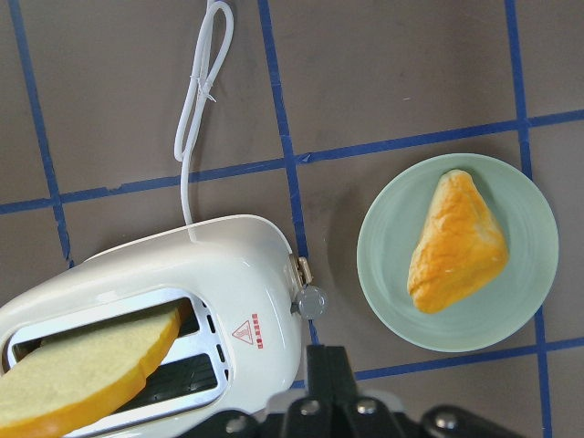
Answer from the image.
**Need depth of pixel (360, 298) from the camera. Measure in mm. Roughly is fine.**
447

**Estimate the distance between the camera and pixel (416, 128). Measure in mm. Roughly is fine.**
425

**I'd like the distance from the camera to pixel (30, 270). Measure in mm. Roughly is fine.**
444

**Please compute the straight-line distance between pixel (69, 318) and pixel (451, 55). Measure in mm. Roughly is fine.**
403

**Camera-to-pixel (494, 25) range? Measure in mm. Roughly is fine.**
411

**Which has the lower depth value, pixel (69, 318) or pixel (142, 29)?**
pixel (69, 318)

